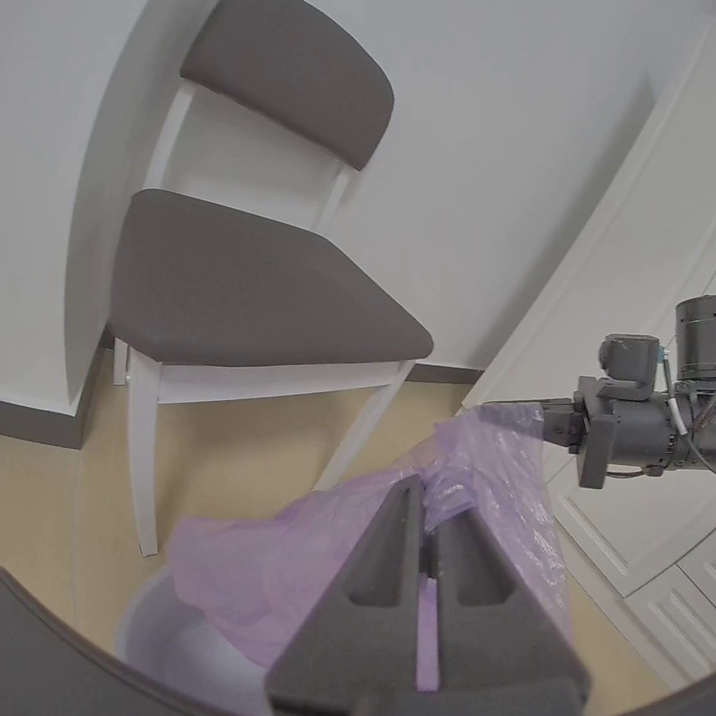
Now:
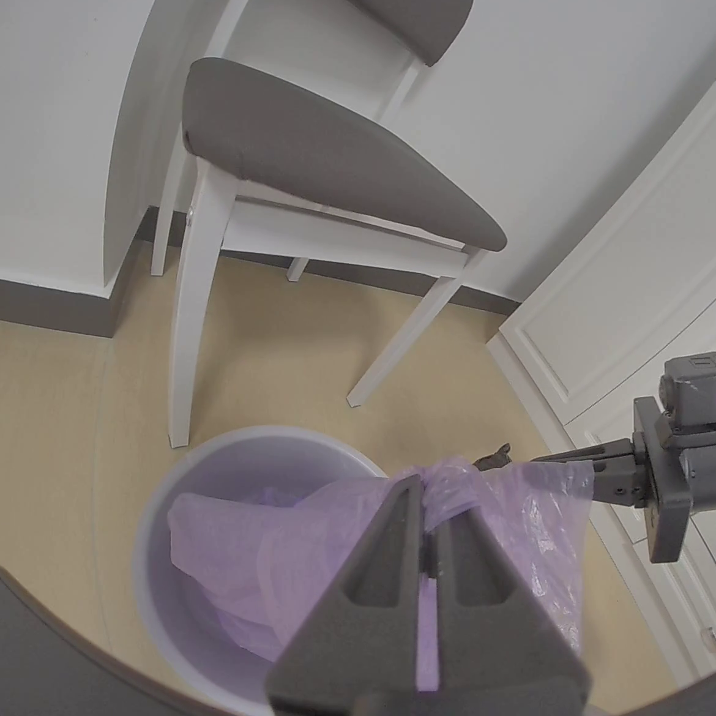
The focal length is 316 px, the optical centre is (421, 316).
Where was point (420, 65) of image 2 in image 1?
[350, 170]
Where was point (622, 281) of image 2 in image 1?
[571, 343]
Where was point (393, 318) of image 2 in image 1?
[351, 407]
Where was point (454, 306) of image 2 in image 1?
[416, 384]
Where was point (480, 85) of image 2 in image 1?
[411, 179]
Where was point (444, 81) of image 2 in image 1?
[378, 179]
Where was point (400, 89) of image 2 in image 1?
[334, 195]
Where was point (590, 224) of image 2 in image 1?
[540, 286]
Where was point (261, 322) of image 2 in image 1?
[221, 426]
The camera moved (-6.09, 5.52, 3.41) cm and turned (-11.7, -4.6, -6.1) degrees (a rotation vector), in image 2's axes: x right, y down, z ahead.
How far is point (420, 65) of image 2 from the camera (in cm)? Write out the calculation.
Match in image 1: (350, 170)
Lens distortion: too large to triangulate
Depth ≈ 52.1 cm
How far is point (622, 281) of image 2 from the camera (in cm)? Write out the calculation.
Match in image 1: (571, 343)
Lens distortion: too large to triangulate
Depth ≈ 79.6 cm
